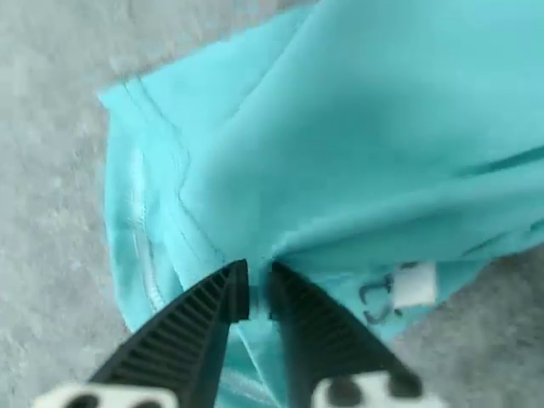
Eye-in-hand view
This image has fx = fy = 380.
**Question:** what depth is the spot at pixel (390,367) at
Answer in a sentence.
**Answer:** I'd say 0.08 m.

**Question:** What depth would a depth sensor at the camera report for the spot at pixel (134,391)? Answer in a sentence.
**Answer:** It's roughly 0.07 m from the lens.

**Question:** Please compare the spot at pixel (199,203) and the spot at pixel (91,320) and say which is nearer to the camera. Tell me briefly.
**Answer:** The spot at pixel (199,203).

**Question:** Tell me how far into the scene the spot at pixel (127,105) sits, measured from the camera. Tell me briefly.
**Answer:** 0.17 m or so.

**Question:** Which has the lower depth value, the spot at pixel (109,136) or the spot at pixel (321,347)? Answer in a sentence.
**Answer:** The spot at pixel (321,347) is nearer.

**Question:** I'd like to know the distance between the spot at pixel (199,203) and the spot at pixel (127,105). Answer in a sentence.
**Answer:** That's roughly 0.06 m.

